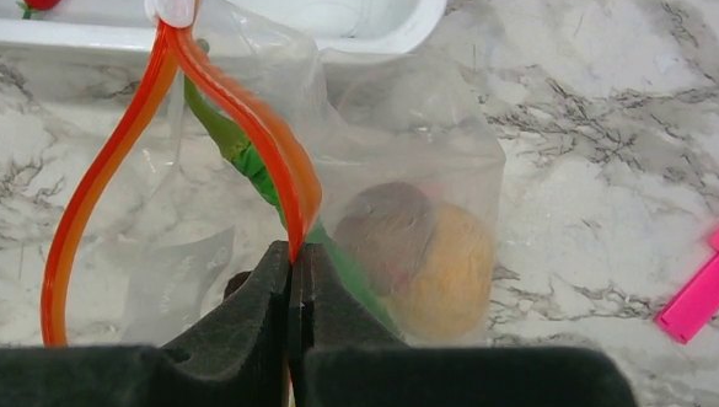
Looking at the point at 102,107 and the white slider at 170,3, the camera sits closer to the white slider at 170,3.
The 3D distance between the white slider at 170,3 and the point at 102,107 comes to 330 mm.
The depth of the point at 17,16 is 454 mm.
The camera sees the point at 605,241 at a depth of 412 mm.
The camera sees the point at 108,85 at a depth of 447 mm.
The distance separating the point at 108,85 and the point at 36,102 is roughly 71 mm.
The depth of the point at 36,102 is 451 mm.
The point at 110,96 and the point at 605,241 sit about 420 mm from each other.
